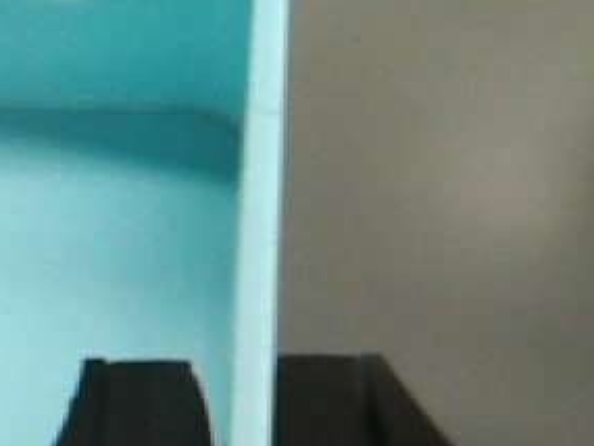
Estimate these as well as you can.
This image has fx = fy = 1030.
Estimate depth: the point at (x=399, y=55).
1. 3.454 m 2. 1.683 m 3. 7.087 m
2. 1.683 m
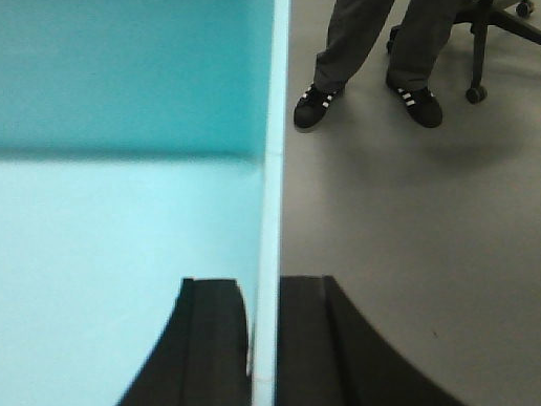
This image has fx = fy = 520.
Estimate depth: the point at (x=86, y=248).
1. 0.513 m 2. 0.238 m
2. 0.238 m
